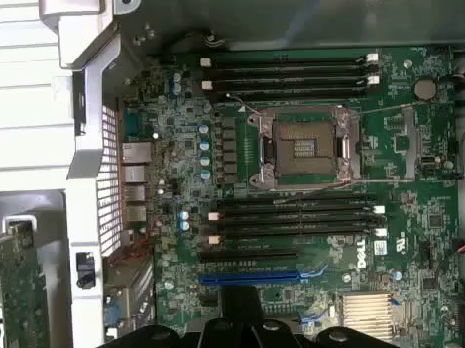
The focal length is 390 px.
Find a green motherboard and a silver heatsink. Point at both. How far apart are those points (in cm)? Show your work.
Green motherboard: pixel (407, 263), depth ≈ 36.0 cm
Silver heatsink: pixel (371, 316), depth ≈ 35.5 cm
Offset across the image ≈ 6.0 cm
Depth offset = 36.0 - 35.5 = 0.5 cm
Total distance = √(offset across the image² + depth offset²) = √(6.0² + 0.5²) = 6.0 cm
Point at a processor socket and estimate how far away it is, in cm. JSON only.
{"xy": [306, 148], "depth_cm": 35.8}
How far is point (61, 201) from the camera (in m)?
0.38
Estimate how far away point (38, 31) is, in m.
0.38
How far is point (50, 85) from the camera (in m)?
0.38
